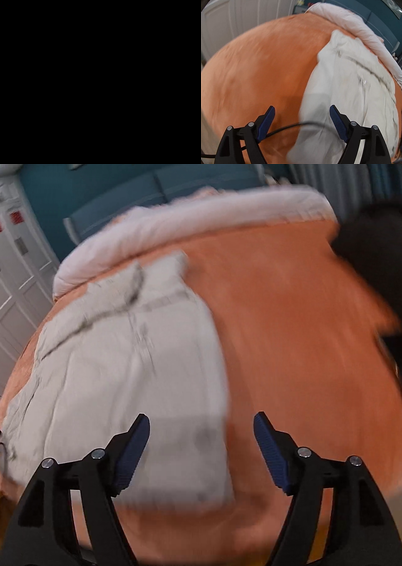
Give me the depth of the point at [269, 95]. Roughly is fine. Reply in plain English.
Depth: 15 centimetres.

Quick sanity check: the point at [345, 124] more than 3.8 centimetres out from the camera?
yes

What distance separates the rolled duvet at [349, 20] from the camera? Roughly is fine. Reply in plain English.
57 centimetres from the camera.

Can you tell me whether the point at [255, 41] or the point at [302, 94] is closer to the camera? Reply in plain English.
The point at [302, 94] is closest.

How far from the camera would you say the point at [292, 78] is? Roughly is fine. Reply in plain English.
Roughly 18 centimetres from the viewpoint.

